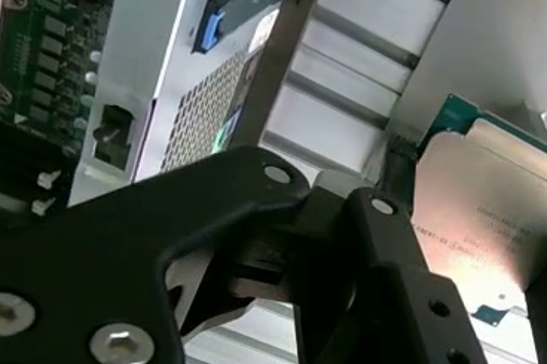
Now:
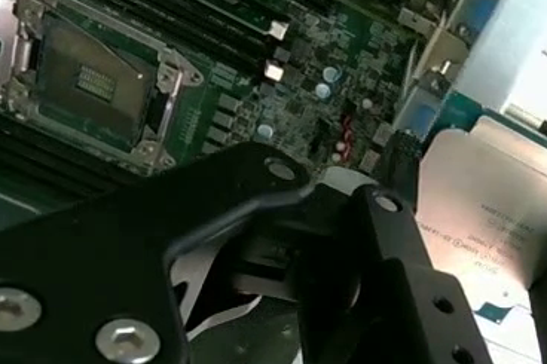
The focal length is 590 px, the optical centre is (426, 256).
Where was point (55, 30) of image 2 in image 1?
out of view
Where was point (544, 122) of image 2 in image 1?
[406, 53]
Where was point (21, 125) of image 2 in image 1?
out of view
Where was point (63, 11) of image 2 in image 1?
out of view
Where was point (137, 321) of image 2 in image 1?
on the gripper
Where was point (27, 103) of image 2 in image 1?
out of view
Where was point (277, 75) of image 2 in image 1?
out of view
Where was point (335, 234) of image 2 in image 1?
on the gripper
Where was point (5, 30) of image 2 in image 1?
out of view
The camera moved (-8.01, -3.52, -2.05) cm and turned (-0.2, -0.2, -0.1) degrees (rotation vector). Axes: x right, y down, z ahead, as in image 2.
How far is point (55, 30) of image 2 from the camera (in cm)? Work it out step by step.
Same point in image 1: out of view, so can't triangulate
Depth ≈ 30.0 cm
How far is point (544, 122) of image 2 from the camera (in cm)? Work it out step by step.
Same point in image 1: (406, 53)
Lens distortion: small
Without the rotation = (406, 53) rotated by (0.2, 0.2, 0.1) degrees = (408, 51)
Disparity in x = 408 − 544 = -136 px
Pixels from centre = 408 − 426 = -18 px
Depth = (focal length × move right − pixels from centre × move ahead) ÷ disparity = (590 × (-8.01) − (-18) × (-2.05)) ÷ (-136) = (-4725.9 − 36.9) ÷ (-136) = -4762.8 ÷ (-136) = 35.0 cm
